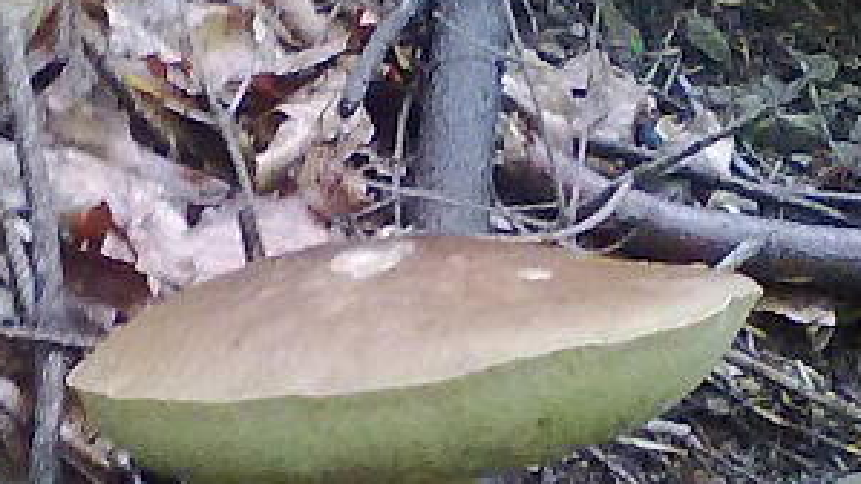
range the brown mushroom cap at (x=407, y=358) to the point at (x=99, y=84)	0.259 m
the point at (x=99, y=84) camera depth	0.569 m
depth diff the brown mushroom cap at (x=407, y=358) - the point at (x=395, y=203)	-0.245 m
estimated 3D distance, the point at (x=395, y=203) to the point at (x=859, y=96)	0.260 m
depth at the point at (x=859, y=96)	0.766 m
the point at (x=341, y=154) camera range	0.596 m
